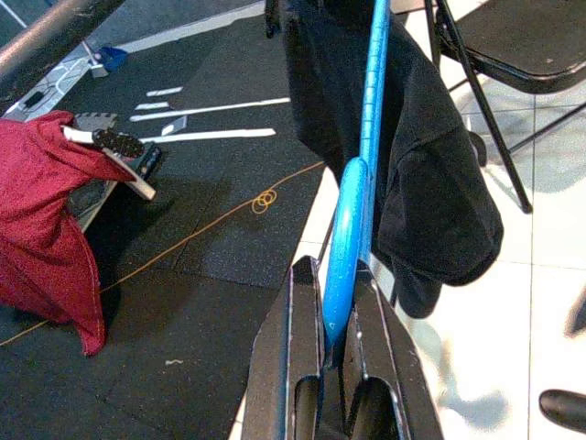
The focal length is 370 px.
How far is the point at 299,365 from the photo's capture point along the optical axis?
67 mm

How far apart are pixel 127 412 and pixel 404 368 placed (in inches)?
46.72

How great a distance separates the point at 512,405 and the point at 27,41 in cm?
92.5

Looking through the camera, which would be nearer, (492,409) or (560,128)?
(492,409)

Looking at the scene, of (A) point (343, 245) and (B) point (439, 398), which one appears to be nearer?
(A) point (343, 245)

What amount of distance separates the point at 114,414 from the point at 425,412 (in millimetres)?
1223

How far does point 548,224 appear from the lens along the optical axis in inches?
36.84

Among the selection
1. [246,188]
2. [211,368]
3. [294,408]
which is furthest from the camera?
[246,188]

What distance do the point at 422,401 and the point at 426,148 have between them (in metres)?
0.299

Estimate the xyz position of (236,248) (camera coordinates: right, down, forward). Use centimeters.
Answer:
(-19.1, 8.7, 122.5)

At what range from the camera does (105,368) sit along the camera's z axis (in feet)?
3.762

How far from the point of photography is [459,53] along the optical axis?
2.613ft

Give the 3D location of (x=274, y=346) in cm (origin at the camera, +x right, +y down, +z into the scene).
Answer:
(-0.4, 2.4, 7.1)

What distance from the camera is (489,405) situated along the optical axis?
761 millimetres

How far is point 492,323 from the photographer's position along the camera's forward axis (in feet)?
2.782

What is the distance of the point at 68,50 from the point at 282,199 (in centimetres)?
109.2

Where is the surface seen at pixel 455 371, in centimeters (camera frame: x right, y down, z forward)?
(35.6, 33.0, 81.9)

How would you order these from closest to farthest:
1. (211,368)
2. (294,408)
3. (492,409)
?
(294,408)
(492,409)
(211,368)

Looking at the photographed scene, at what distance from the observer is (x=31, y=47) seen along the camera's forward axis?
174 mm

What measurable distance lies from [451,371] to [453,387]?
33 millimetres

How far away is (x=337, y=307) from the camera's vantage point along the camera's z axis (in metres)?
0.079

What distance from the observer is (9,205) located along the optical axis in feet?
3.462
